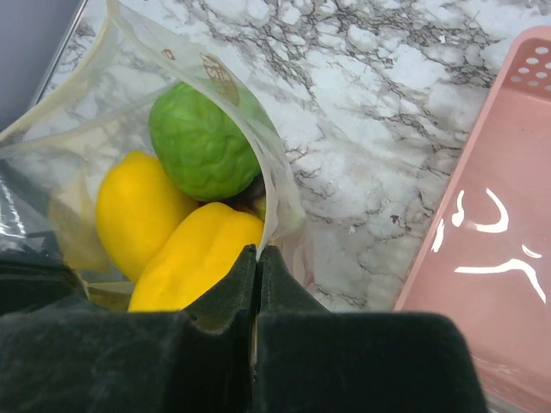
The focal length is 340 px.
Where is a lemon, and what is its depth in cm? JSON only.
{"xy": [140, 206], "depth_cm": 19.0}
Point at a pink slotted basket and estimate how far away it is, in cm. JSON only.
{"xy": [480, 270], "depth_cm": 33.3}
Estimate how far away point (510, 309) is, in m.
0.324
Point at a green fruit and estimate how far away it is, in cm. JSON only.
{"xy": [207, 157], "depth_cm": 17.1}
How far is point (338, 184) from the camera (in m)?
0.375
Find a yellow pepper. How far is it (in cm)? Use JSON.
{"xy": [201, 251], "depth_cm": 17.1}
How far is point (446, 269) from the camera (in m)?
0.341
